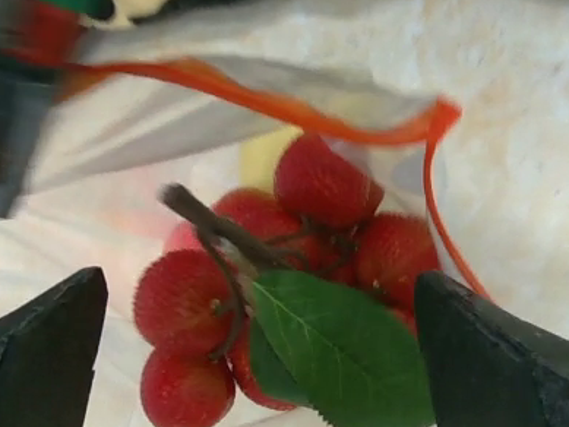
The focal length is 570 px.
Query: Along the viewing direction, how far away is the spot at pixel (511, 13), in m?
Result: 0.348 m
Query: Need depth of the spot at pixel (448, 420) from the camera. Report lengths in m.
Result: 0.125 m
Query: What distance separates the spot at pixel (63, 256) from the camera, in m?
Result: 0.455 m
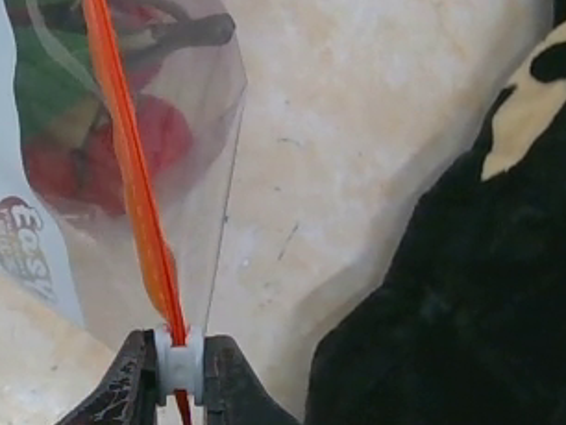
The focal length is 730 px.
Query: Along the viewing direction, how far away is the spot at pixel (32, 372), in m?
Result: 0.343 m
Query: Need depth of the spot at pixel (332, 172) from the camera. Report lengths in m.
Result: 0.422 m
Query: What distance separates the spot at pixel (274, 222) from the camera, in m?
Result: 0.405 m
